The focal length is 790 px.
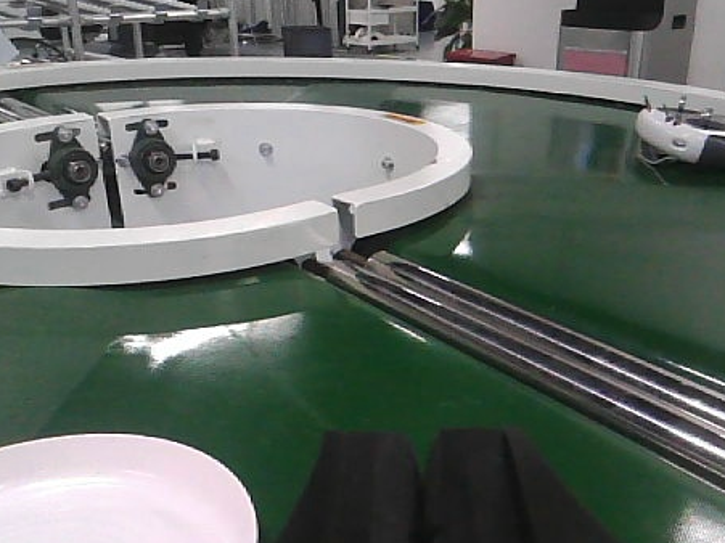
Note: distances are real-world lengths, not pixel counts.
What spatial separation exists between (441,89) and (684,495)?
48.60 inches

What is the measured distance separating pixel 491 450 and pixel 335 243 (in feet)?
1.917

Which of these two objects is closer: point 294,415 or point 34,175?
point 294,415

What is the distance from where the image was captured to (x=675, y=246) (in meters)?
0.693

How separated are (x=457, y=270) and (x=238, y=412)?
0.852 ft

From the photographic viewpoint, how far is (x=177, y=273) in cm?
62.8

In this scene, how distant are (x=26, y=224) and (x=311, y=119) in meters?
0.390

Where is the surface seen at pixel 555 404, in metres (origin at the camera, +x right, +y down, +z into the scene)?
(0.112, 0.077, 0.456)

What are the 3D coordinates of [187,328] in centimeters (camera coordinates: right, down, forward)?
(-12.1, 4.0, 56.1)

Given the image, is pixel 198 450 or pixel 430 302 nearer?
pixel 198 450

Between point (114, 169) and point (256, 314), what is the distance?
1.967ft

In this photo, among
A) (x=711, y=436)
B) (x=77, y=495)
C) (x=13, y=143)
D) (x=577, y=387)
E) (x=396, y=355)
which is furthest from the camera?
(x=13, y=143)

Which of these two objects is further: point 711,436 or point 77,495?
point 711,436

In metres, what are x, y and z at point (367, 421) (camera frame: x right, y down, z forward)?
(0.003, 0.084, 0.446)

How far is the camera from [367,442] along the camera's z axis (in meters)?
0.107

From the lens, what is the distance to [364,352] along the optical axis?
523mm

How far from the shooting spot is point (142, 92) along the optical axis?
1.504 meters

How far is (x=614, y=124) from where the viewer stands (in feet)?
3.897

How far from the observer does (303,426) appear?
44.2cm

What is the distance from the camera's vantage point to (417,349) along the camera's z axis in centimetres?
52.5

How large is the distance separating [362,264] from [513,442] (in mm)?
567

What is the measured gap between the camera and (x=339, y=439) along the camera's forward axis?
109 mm

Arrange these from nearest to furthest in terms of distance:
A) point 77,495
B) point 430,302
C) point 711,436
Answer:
1. point 77,495
2. point 711,436
3. point 430,302
